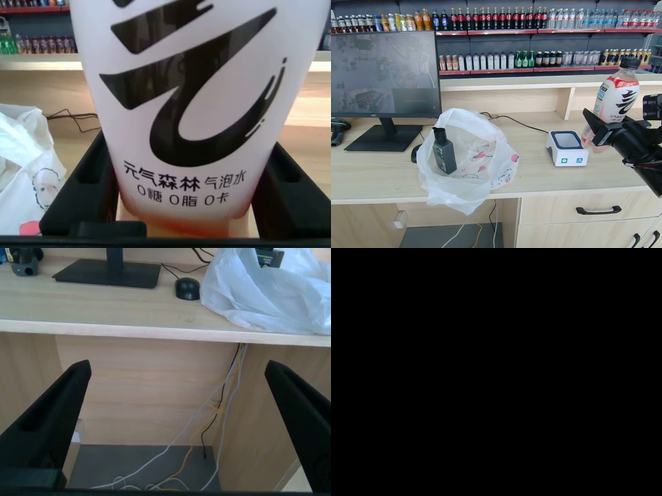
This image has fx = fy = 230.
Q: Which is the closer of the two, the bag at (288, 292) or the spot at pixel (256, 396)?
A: the bag at (288, 292)
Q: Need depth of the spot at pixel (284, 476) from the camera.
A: 59.4 centimetres
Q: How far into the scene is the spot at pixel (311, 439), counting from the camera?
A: 9.0 centimetres
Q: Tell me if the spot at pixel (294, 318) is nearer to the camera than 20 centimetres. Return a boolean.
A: false
